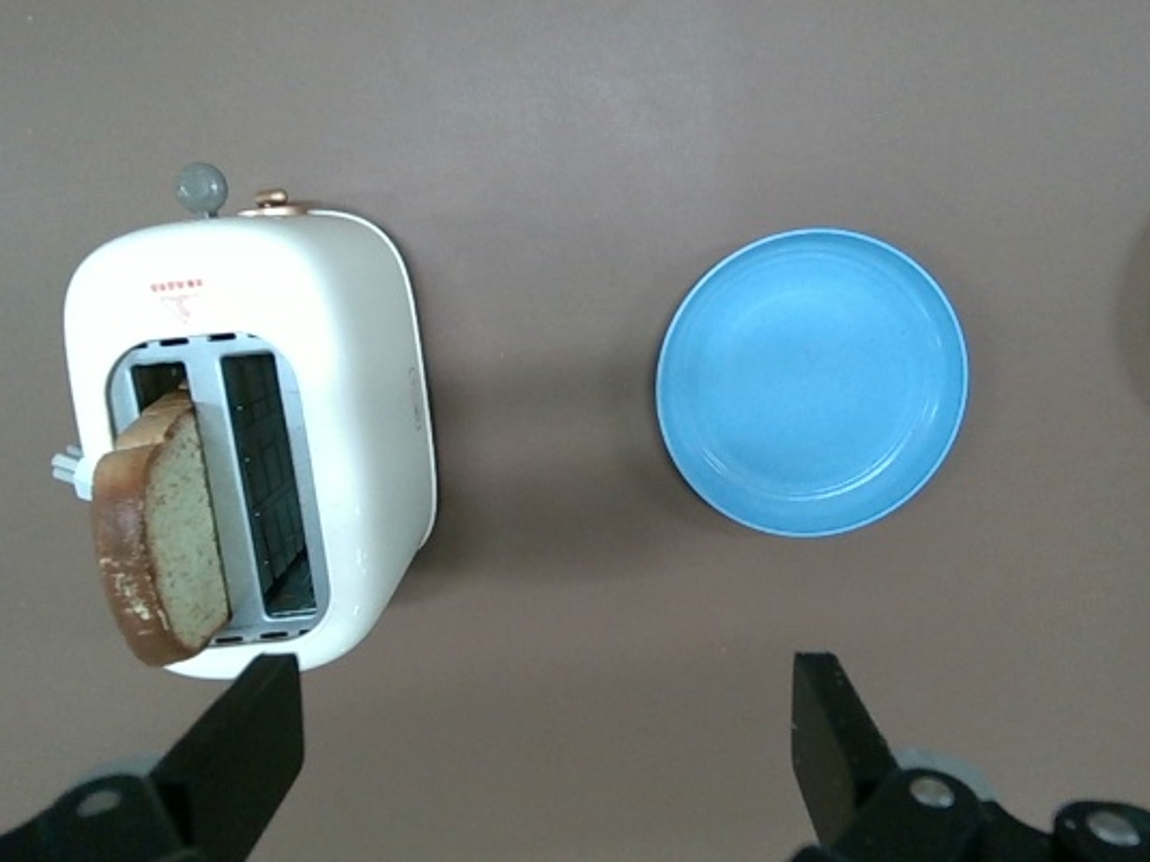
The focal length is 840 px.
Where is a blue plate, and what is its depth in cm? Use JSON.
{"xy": [813, 366], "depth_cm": 54.2}
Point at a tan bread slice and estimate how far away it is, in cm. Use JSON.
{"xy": [153, 508], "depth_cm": 33.8}
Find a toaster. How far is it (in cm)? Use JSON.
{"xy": [274, 308], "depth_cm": 37.3}
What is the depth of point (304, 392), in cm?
37.9
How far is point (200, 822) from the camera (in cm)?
11.4
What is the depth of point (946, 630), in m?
0.580
